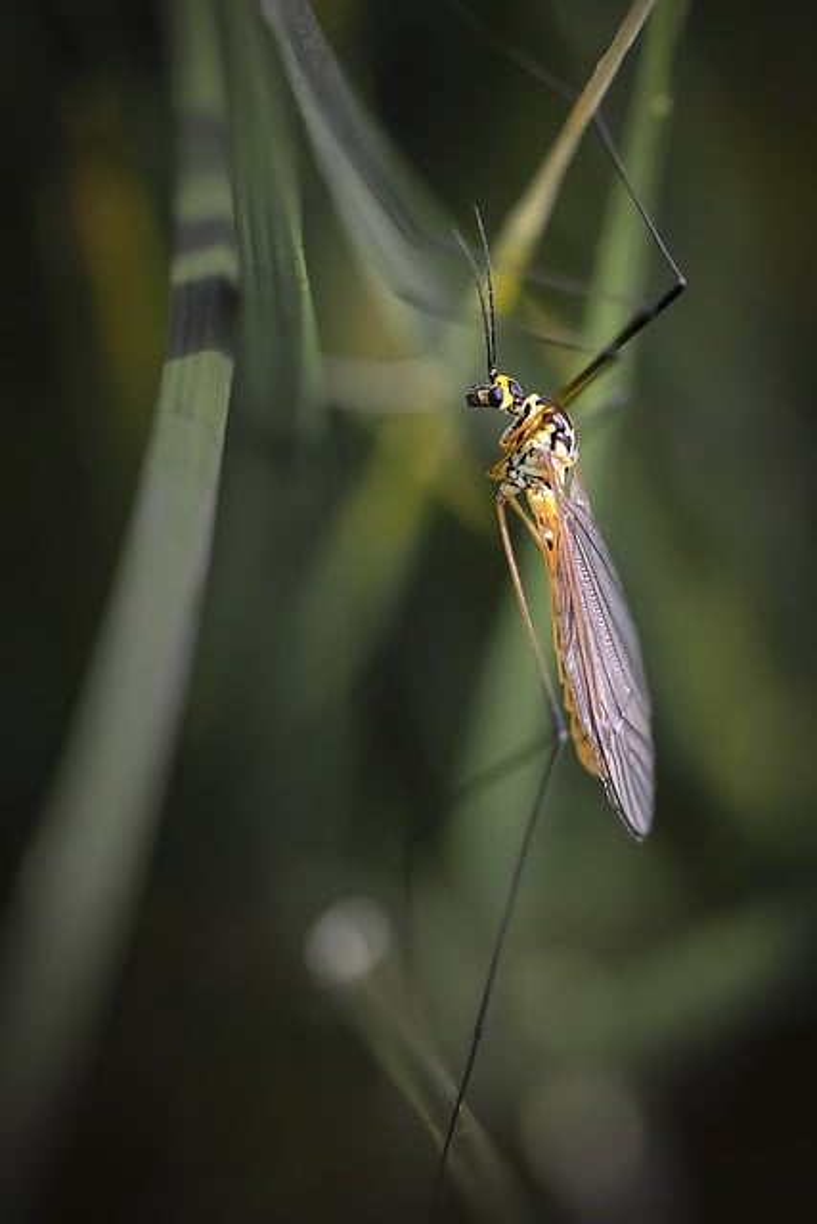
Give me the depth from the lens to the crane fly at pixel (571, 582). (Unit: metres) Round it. 0.08 meters
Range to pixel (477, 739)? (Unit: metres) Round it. 0.10 meters
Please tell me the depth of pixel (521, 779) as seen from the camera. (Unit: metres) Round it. 0.09 meters
